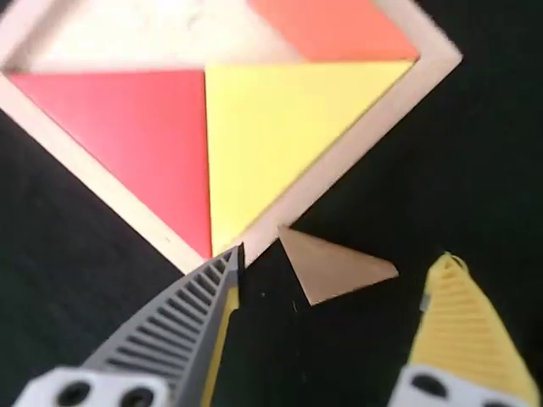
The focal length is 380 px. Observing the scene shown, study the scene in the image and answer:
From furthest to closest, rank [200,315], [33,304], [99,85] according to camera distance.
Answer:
[33,304] > [99,85] > [200,315]

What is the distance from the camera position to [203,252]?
0.149m

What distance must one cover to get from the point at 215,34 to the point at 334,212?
77mm

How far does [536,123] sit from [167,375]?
141 millimetres

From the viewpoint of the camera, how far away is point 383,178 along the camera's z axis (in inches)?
5.57

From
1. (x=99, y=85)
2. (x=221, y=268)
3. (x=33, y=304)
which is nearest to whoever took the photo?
(x=221, y=268)

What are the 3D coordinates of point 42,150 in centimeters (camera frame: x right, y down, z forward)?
(-8.4, -1.8, 14.9)

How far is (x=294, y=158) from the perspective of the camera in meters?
0.141

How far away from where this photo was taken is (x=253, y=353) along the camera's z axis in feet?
0.523

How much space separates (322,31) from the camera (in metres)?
0.132

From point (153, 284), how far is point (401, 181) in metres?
0.104

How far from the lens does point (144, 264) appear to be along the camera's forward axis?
15.5 cm

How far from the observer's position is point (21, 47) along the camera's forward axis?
140 mm

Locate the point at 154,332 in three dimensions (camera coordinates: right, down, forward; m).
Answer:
(-0.024, 0.030, 0.088)

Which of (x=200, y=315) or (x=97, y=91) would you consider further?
(x=97, y=91)

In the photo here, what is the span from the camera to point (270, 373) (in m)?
0.161

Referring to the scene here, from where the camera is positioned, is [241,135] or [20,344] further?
[20,344]

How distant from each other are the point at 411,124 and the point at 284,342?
9.7cm

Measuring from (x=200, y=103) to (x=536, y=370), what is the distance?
0.166 meters

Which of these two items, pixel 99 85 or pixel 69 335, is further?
pixel 69 335

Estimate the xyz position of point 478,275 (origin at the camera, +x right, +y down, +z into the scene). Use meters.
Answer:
(0.082, 0.029, 0.146)

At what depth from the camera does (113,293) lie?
158mm

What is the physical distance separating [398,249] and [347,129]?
1.95 inches
